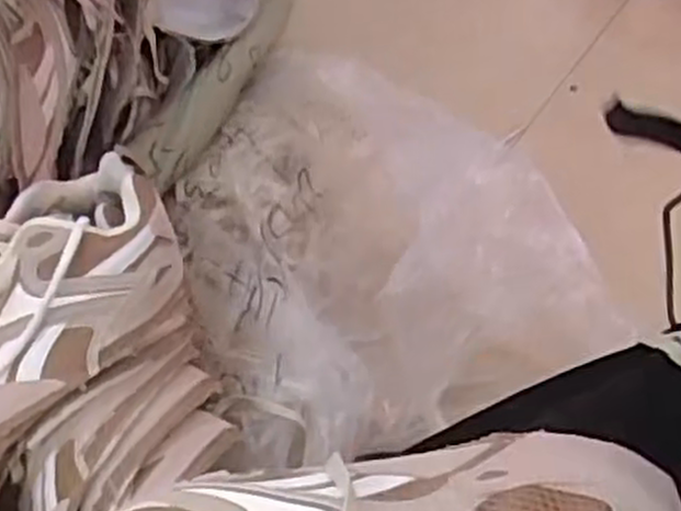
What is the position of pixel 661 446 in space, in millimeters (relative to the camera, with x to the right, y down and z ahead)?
(133, 79, 357)

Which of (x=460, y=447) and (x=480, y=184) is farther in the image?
(x=480, y=184)

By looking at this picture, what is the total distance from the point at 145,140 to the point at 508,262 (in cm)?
31.3

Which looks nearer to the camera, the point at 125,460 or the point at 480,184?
the point at 125,460

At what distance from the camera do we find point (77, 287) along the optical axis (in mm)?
532

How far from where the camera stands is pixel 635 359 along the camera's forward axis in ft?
1.38

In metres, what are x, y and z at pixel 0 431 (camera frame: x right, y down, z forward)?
(-0.210, 0.109, 0.531)

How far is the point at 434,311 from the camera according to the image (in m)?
0.67

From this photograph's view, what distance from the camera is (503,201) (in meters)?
0.67

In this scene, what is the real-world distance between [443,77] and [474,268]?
1.231 ft

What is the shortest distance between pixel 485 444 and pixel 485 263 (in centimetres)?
33.2

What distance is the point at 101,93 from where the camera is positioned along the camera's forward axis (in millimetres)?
706

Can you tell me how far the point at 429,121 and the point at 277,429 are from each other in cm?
30.0

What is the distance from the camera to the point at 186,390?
1.944 feet

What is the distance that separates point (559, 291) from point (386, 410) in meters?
0.17

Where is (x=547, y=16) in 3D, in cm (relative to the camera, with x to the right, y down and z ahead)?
(24.8, -28.5, 102.3)

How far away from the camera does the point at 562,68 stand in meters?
0.97

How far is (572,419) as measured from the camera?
0.39 metres

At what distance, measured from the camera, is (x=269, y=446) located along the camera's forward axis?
2.086 ft

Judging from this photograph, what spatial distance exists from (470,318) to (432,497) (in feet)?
1.23

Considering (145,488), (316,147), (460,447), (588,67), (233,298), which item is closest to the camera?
(460,447)

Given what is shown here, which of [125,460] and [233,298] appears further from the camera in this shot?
[233,298]

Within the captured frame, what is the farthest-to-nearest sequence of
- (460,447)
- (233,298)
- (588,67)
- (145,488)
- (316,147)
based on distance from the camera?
(588,67) → (316,147) → (233,298) → (145,488) → (460,447)
